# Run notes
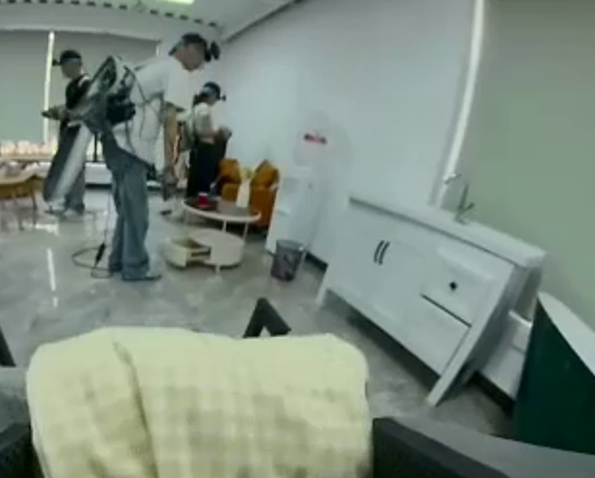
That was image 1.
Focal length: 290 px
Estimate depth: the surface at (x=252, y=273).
Depth: 2.20 meters.

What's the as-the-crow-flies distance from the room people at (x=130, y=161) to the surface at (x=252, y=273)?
It's about 1.20 meters.

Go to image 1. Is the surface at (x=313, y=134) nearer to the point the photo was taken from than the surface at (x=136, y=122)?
no

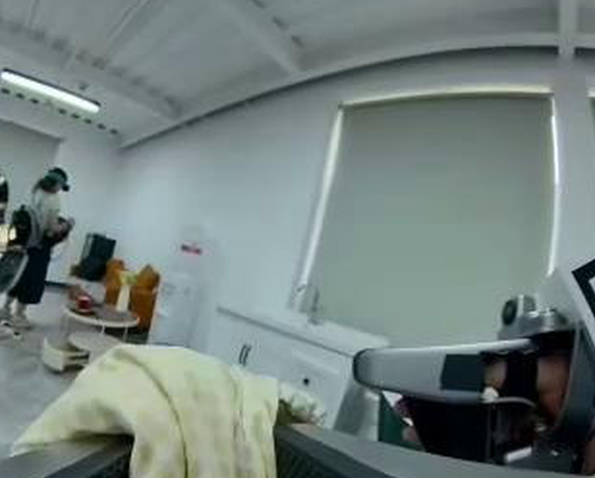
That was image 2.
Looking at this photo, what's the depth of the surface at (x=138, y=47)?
Looks like 2.31 meters.

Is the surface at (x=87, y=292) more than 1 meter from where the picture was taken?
yes

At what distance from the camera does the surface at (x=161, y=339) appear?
About 2.32 meters.

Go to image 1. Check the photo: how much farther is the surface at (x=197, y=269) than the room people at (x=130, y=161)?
The surface at (x=197, y=269) is 0.65 meters farther back.

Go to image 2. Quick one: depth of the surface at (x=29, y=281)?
It's 1.79 meters away.

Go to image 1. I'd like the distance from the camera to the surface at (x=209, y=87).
2.97 meters, roughly.

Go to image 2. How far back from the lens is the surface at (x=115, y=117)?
The camera is 3.63 meters from the surface at (x=115, y=117).

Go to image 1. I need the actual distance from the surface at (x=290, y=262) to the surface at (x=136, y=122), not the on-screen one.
It comes to 1.41 meters.

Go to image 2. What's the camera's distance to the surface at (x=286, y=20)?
Looks like 2.02 meters.

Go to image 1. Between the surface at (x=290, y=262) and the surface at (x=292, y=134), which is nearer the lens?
The surface at (x=290, y=262) is the nearer one.

